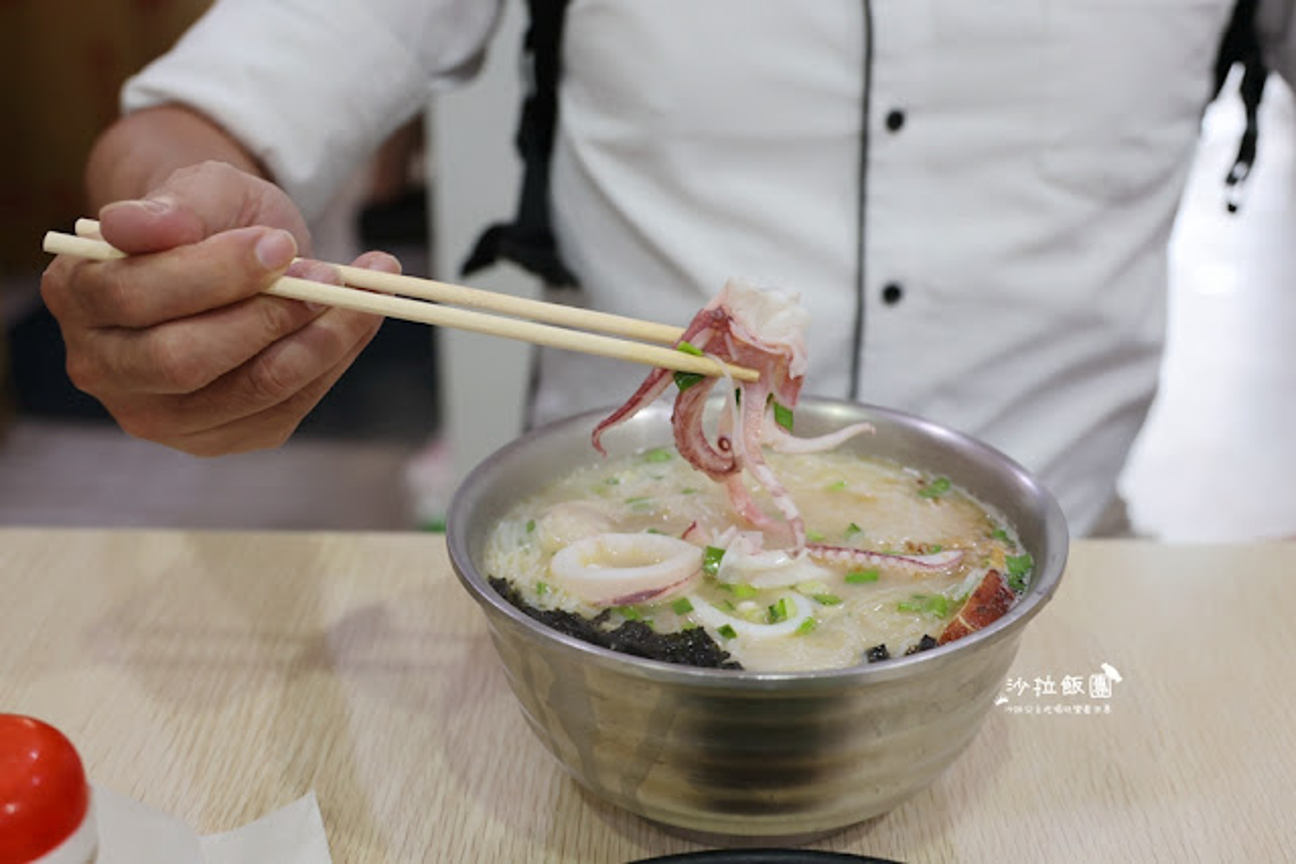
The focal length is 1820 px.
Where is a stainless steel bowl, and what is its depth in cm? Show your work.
Pixel: (757, 716)
Opposite edges: (508, 662), (1013, 656)
Span in pixels = sqrt((1013 - 508)^2 + (662 - 656)^2) = 505 px
True span ≈ 13.2 cm
Depth = focal length * true span / span in pixels = 1820 * 13.2 / 505 = 47.6 cm
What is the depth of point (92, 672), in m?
0.58
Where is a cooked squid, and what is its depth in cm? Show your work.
Pixel: (747, 402)
Opposite edges: (737, 280), (749, 522)
Span in pixels = sqrt((749 - 737)^2 + (522 - 280)^2) = 242 px
True span ≈ 7.1 cm
Depth = focal length * true span / span in pixels = 1820 * 7.1 / 242 = 53.4 cm
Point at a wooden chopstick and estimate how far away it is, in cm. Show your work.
Pixel: (447, 317)
Opposite edges: (45, 238), (757, 378)
Span in pixels = sqrt((757 - 45)^2 + (378 - 238)^2) = 726 px
True span ≈ 20.2 cm
Depth = focal length * true span / span in pixels = 1820 * 20.2 / 726 = 50.6 cm
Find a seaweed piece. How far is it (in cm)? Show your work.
Pixel: (625, 633)
Opposite edges: (491, 587), (741, 666)
Span in pixels = sqrt((741 - 491)^2 + (666 - 587)^2) = 262 px
True span ≈ 7.0 cm
Depth = focal length * true span / span in pixels = 1820 * 7.0 / 262 = 48.6 cm
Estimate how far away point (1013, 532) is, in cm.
55.1
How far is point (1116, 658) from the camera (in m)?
0.59
